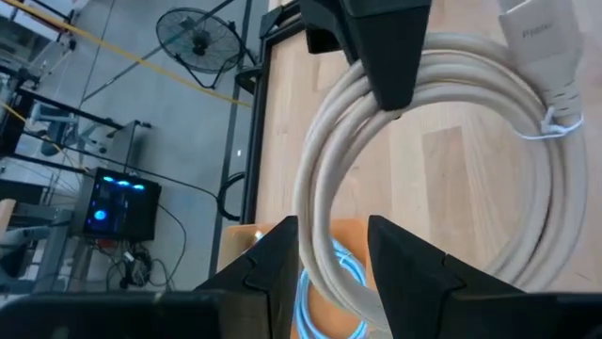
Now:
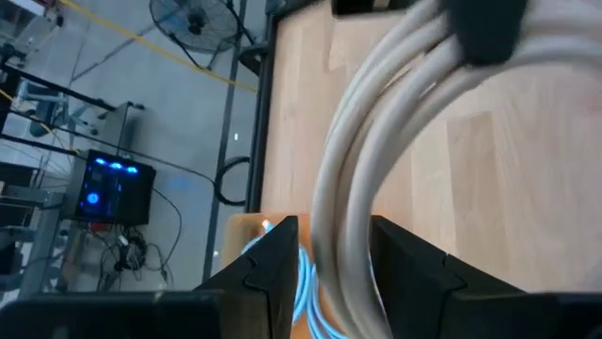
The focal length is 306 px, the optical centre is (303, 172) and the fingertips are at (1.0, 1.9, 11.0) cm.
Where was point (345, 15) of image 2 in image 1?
[319, 53]
